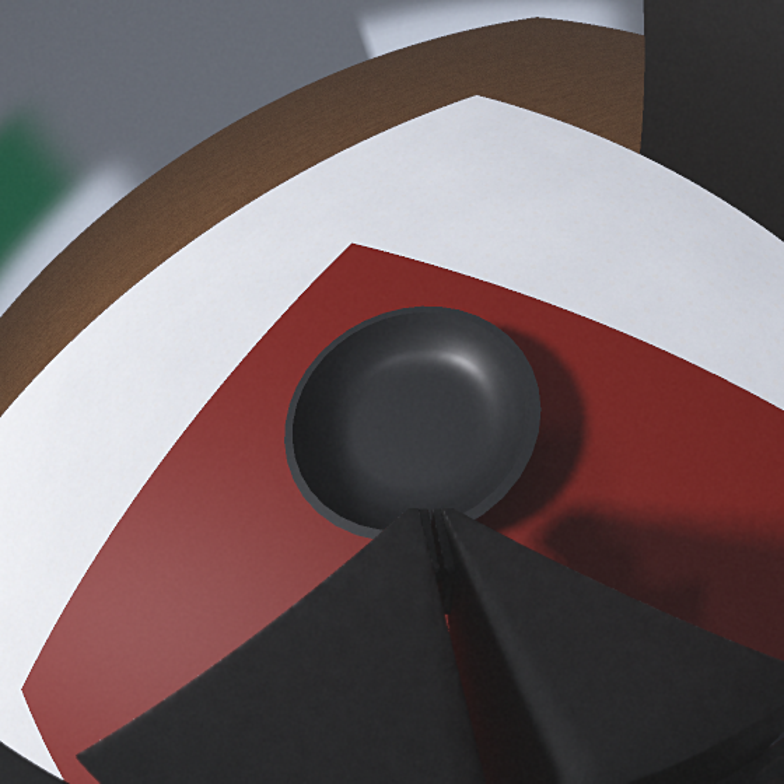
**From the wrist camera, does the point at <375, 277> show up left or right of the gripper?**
left

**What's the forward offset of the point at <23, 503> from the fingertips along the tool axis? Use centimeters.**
8.9cm

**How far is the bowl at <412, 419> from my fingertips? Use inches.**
2.1in

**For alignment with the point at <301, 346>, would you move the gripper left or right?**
left

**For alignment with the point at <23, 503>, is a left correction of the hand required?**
yes

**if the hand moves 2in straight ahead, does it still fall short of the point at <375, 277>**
yes

